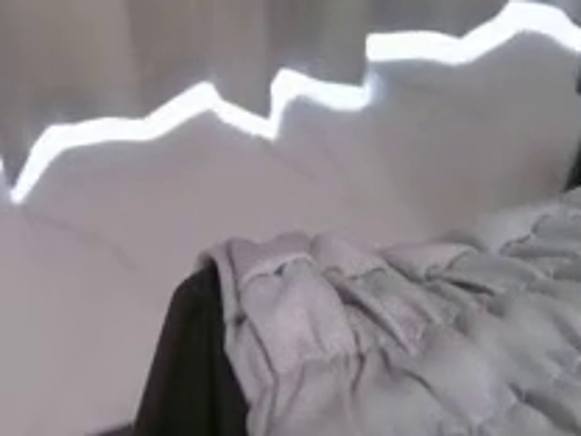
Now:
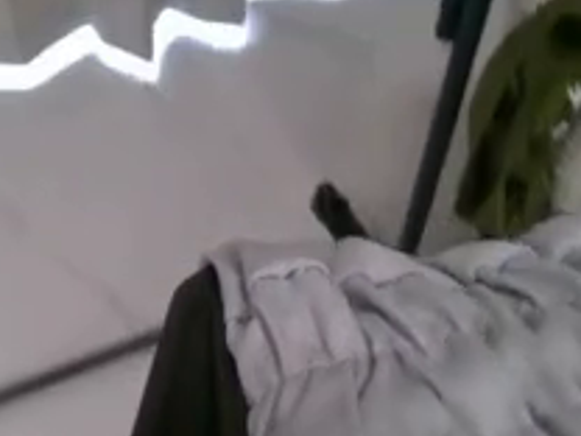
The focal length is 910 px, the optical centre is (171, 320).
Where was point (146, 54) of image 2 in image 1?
[264, 112]
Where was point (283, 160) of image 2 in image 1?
[401, 219]
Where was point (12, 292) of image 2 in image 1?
[121, 337]
